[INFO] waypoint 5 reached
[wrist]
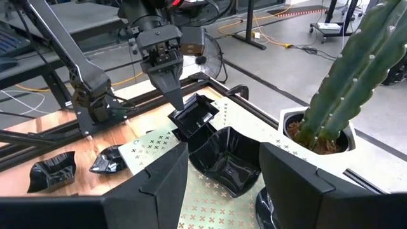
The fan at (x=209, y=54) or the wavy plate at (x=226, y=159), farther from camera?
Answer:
the fan
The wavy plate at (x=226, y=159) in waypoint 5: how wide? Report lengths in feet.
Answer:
0.3 feet
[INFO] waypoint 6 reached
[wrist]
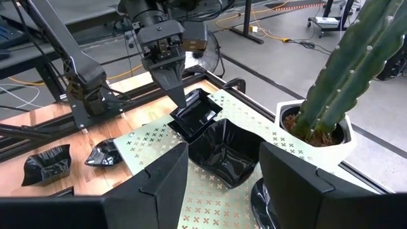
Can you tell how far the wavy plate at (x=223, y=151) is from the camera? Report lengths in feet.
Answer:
1.0 feet
